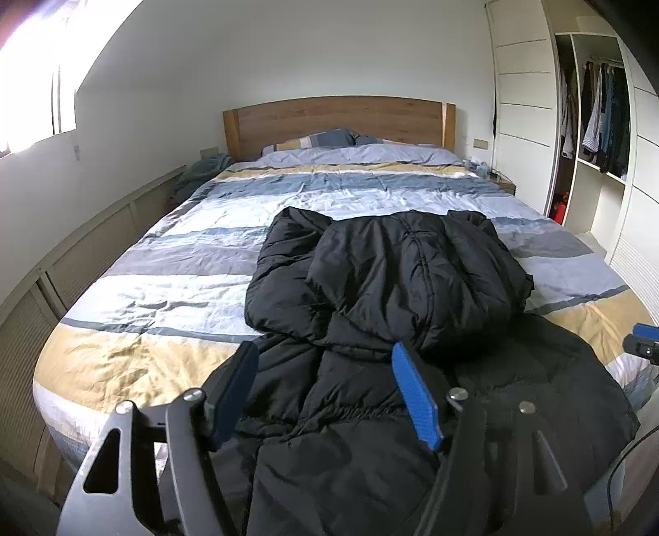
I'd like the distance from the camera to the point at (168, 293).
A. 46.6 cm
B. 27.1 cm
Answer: A.
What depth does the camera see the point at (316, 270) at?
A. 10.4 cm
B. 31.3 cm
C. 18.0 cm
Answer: B.
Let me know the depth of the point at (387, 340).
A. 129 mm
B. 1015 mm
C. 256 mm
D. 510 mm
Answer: C.
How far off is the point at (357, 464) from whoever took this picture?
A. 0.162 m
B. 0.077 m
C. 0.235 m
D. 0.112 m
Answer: A.
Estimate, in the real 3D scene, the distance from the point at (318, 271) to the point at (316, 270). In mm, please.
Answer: 4 mm
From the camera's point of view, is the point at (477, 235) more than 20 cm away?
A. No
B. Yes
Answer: B.
